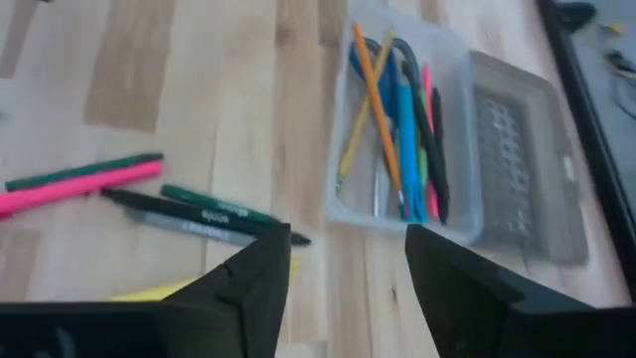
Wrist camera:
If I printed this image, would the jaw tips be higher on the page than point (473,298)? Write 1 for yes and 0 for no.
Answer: 1
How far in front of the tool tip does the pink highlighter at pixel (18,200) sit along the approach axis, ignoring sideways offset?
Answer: 7.6 centimeters
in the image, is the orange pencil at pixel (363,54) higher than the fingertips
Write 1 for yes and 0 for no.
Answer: 1
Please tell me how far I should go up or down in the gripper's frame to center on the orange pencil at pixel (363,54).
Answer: 6.1 centimeters up
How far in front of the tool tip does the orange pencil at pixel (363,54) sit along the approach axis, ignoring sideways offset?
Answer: 21.5 centimeters
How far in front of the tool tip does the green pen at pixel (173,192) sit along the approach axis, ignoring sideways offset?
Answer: 10.7 centimeters
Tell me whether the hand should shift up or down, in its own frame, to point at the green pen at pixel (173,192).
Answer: down
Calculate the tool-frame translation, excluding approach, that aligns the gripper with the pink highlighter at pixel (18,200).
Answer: 18.8 centimeters left; 2.1 centimeters down
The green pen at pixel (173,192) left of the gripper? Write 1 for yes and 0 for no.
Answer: 1
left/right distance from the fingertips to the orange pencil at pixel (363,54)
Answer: 2.8 centimeters right
